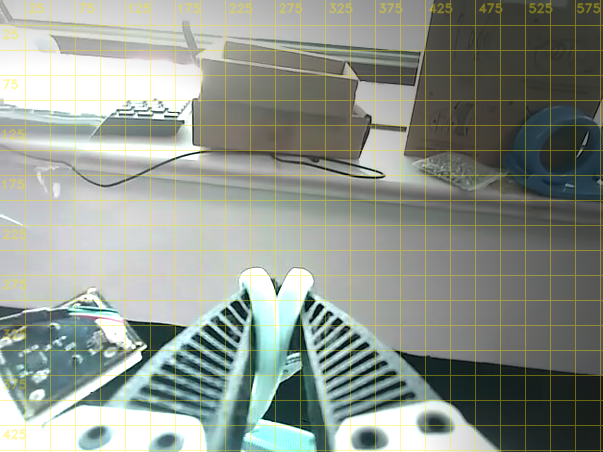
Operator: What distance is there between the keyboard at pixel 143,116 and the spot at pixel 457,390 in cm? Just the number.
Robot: 52.8
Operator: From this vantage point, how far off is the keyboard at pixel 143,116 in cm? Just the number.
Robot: 49.7
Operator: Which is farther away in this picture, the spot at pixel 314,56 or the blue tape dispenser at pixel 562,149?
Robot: spot at pixel 314,56
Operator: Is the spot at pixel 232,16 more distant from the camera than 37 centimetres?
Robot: Yes
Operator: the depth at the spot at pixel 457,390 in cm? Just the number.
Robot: 56.8
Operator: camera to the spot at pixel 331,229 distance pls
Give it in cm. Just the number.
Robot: 48.6
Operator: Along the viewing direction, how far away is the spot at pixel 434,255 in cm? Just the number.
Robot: 49.4
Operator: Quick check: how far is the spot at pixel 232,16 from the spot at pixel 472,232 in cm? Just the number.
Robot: 70.4
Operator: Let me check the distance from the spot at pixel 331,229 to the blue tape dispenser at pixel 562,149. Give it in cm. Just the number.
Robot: 27.1
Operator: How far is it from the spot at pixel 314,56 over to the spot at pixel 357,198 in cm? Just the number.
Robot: 21.4
